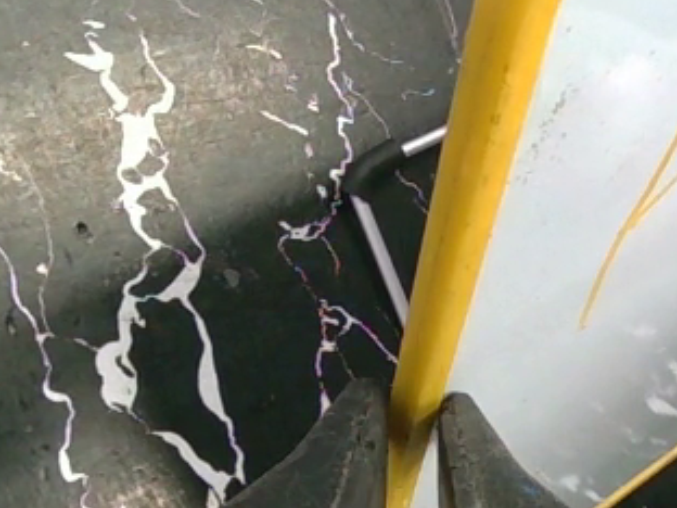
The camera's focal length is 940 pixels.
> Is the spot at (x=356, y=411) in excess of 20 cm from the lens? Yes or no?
No.
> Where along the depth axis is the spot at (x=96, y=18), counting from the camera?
Close to 29.1 cm.
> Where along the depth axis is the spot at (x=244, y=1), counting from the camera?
Somewhere near 31.1 cm.
